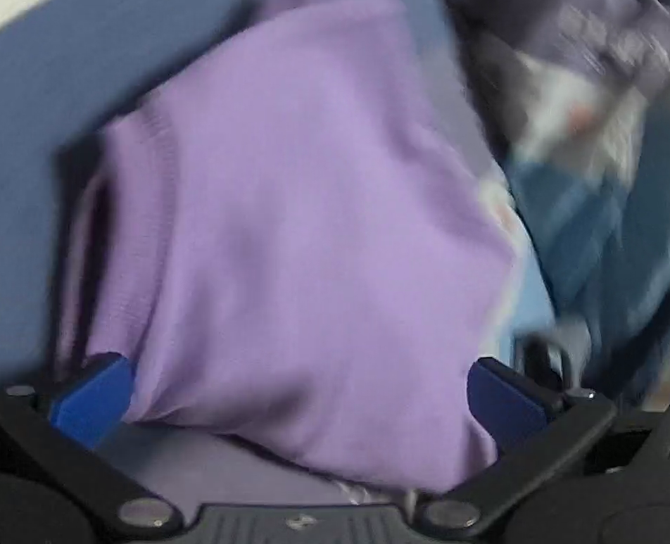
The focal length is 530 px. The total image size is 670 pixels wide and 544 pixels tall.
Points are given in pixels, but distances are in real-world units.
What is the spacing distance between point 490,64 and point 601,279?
1.067 ft

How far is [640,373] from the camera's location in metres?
0.676

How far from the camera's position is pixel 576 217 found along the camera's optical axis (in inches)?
23.62

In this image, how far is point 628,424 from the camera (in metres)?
0.085

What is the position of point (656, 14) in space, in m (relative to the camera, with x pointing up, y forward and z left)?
(0.306, 0.492, -0.406)

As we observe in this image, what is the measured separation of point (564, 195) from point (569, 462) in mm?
577

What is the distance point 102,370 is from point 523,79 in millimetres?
544

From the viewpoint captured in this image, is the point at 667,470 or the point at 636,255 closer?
the point at 667,470

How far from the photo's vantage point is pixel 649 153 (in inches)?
22.26

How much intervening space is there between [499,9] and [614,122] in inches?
7.70

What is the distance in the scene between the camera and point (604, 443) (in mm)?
84

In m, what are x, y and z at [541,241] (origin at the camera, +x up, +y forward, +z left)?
(0.035, 0.623, -0.263)

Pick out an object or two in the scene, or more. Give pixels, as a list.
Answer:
- lilac knit garment (293,224)

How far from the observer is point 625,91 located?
1.774 ft

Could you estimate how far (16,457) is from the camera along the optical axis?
2.79 inches

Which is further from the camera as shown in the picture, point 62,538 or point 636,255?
point 636,255

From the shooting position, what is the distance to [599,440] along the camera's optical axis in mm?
83
